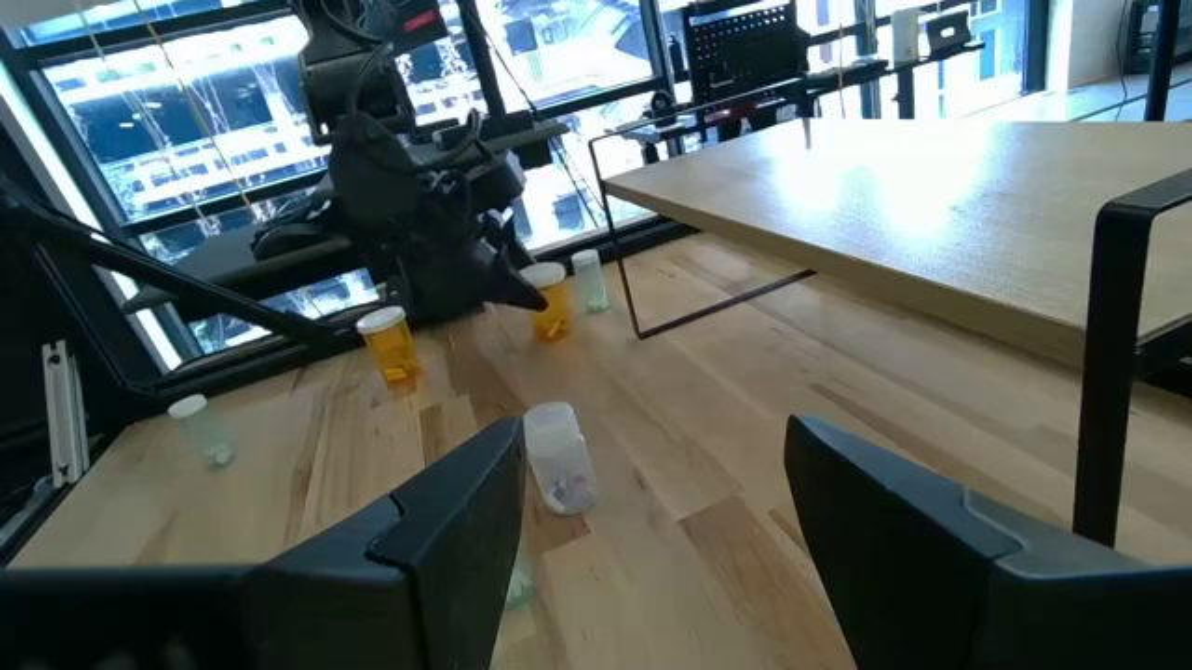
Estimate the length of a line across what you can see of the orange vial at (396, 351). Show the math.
Actual size ≈ 7.4 cm
Edge pixels: (376, 310), (411, 380)
Apparent size = √((411 − 376)² + (380 − 310)²) = 78 px
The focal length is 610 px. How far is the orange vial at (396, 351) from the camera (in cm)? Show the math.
Distance = focal length × actual size ÷ apparent size = 610 × 7.4 ÷ 78 = 57.9 cm
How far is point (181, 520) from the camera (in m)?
0.446
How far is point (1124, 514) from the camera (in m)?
0.267
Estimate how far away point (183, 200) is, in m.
2.844
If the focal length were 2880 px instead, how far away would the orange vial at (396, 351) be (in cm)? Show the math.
Distance = focal length × actual size ÷ apparent size = 2880 × 7.4 ÷ 78 = 273.2 cm
